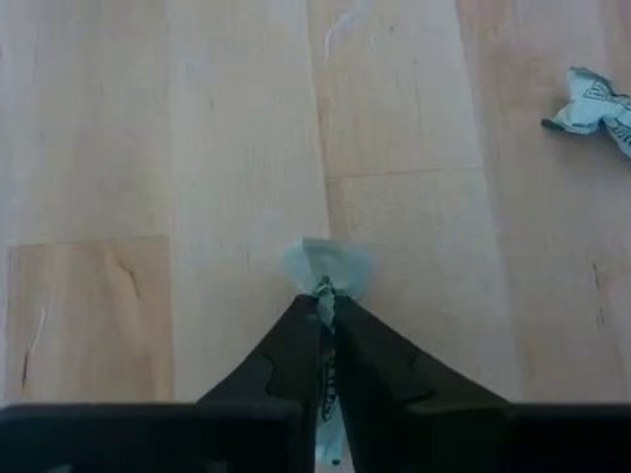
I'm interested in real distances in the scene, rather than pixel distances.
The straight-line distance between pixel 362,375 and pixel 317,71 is 9 cm.
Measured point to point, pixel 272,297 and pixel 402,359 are 5 cm apart.
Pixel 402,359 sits 7 cm from the camera.
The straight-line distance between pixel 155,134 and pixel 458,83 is 9 cm.
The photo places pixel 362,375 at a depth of 7 cm.
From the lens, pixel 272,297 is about 11 cm away.
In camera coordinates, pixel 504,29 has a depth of 13 cm.
